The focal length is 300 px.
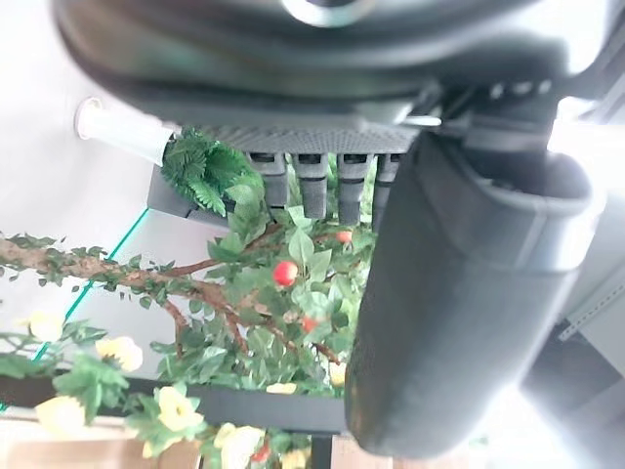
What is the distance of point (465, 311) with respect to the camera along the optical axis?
0.062 metres

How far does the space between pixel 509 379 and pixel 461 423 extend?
0.022 m

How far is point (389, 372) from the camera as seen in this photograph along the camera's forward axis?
0.083m

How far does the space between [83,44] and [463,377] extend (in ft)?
0.326

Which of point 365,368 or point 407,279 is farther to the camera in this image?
point 365,368

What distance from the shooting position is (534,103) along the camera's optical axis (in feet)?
0.159

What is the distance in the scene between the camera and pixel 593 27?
0.042m

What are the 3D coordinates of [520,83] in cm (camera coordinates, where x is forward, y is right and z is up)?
(4.7, 3.1, 2.5)

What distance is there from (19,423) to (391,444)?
0.231m

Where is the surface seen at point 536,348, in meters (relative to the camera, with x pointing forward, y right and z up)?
(0.068, 0.048, -0.024)

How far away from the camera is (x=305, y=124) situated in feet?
0.185

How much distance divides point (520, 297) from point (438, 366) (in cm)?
2.7

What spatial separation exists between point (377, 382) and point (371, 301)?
0.086 feet

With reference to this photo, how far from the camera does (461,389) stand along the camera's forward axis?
76 mm

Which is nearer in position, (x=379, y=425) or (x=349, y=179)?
(x=379, y=425)

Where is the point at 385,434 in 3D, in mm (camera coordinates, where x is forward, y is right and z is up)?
(97, 19, -62)

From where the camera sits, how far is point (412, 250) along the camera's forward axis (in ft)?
0.211

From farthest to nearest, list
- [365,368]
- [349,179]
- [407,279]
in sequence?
1. [349,179]
2. [365,368]
3. [407,279]

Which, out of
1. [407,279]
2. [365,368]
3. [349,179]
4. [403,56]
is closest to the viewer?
[403,56]

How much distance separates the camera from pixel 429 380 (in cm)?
7.7

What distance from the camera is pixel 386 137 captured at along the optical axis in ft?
0.227

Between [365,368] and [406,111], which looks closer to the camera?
[406,111]
